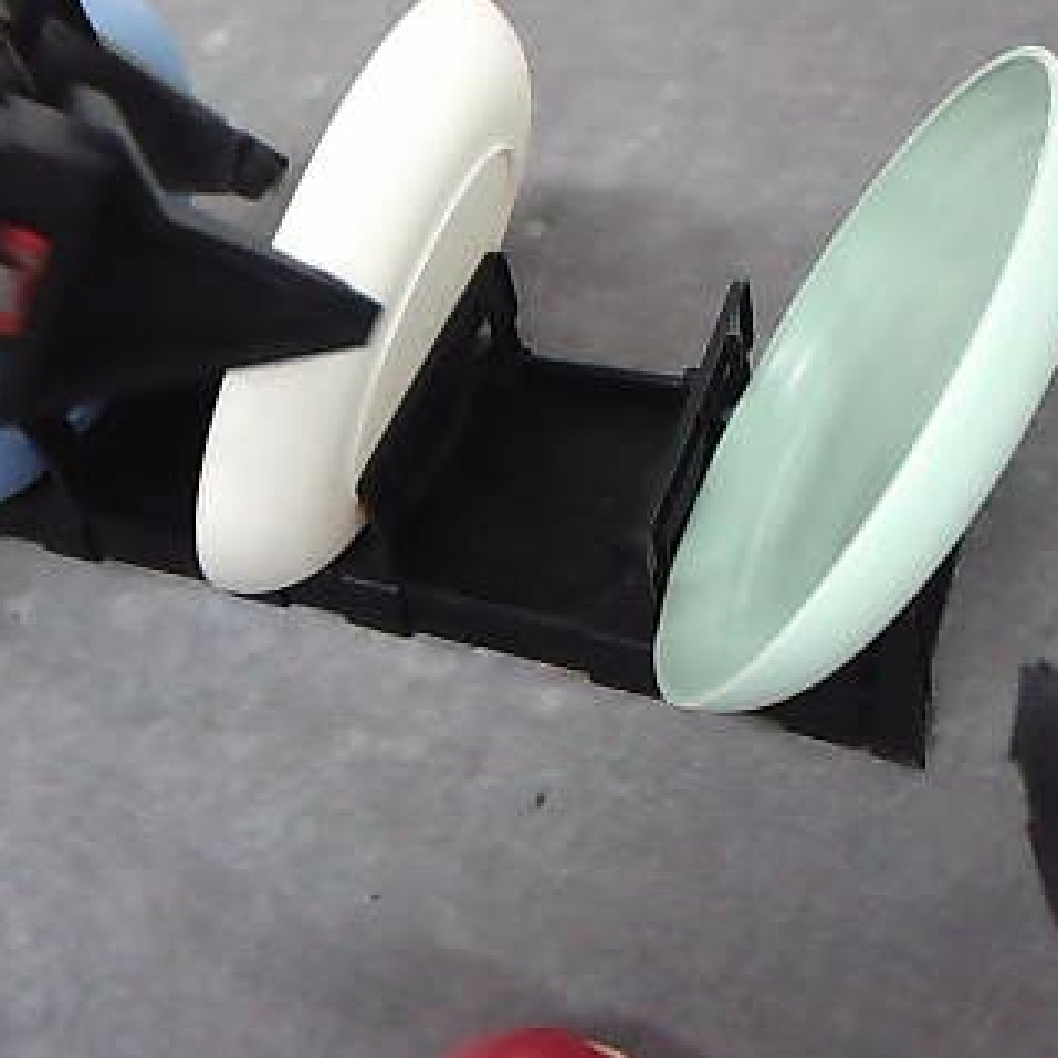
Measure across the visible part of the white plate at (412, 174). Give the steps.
True span ≈ 18.3 cm
Edges: (215, 582), (500, 13)
Span in pixels = sqrt((500 - 215)^2 + (582 - 13)^2) = 636 px
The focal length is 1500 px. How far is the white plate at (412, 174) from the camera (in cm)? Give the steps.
Depth = focal length * true span / span in pixels = 1500 * 18.3 / 636 = 43.2 cm
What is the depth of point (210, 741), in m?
0.49
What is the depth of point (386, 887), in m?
0.44
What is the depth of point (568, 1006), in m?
0.41
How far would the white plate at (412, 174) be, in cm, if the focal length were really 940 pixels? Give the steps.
Depth = focal length * true span / span in pixels = 940 * 18.3 / 636 = 27.0 cm
